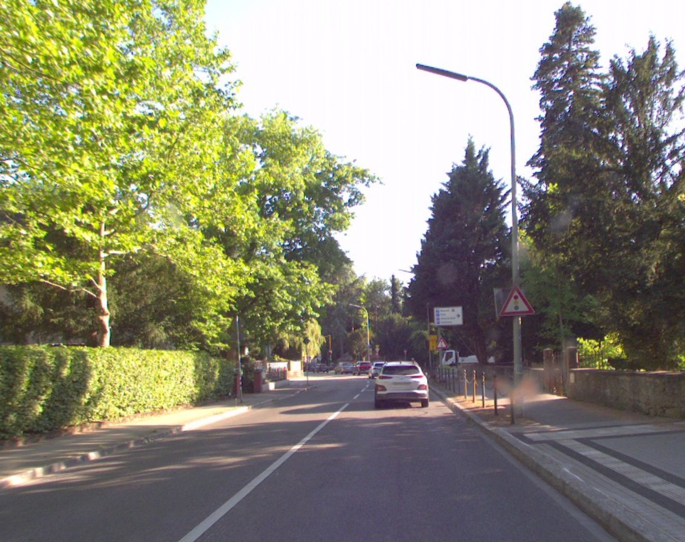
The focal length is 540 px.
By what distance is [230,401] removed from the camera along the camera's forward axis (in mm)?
22590

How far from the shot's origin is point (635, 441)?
750 centimetres

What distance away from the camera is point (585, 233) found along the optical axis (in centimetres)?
1487

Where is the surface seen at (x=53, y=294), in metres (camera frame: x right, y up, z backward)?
(-11.05, -1.04, -22.21)

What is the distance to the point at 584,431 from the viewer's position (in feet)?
29.4

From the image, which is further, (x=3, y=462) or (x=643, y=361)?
(x=643, y=361)

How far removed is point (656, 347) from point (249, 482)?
12.8 metres

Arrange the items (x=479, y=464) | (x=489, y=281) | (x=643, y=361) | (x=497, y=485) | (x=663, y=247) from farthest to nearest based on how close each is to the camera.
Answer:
(x=489, y=281)
(x=643, y=361)
(x=663, y=247)
(x=479, y=464)
(x=497, y=485)

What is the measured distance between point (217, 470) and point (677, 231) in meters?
11.7

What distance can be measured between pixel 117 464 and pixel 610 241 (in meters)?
12.7

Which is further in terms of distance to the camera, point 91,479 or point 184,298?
point 184,298

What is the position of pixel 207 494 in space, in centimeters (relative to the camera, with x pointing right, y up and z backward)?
(-157, -258, -620)

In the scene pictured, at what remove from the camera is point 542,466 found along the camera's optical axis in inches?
261

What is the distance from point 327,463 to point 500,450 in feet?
9.83

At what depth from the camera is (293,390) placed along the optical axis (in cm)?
3111

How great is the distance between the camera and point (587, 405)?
44.4 ft

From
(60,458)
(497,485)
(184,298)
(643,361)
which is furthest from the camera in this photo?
(184,298)

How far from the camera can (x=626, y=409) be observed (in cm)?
1205

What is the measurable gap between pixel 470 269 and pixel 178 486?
115 feet

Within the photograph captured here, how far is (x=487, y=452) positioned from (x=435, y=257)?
110ft

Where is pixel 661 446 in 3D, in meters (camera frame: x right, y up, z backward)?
(4.48, -2.39, -7.00)

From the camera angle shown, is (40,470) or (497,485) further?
(40,470)

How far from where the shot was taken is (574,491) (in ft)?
17.8
